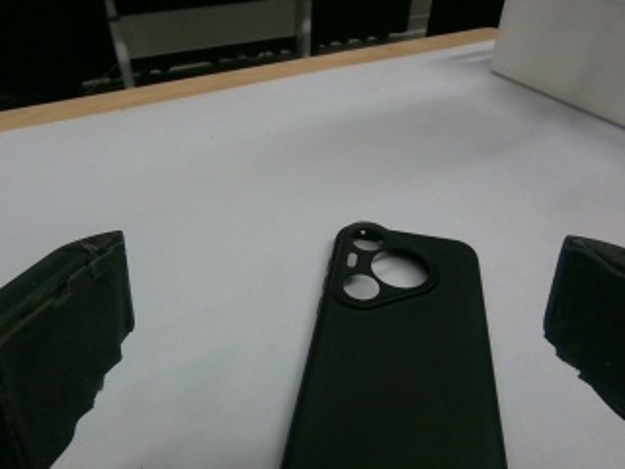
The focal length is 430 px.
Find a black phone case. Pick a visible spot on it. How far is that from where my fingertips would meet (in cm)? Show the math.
Where the fingertips would meet: pixel (336, 242), depth ≈ 11.2 cm
Black phone case: pixel (397, 360), depth ≈ 17.6 cm
Ahead = object depth − fingertip depth = 17.6 − 11.2 = 6.4 cm
Right of the fingertips ≈ 3.1 cm
Down from the fingertips ≈ 5.0 cm
Total distance = √(ahead² + right² + down²) = √(6.4² + 3.1² + 5.0²) = 8.7 cm
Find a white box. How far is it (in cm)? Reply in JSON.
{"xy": [610, 67], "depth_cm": 35.6}
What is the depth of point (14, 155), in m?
0.315
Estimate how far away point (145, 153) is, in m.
0.320
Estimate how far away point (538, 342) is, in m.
0.196
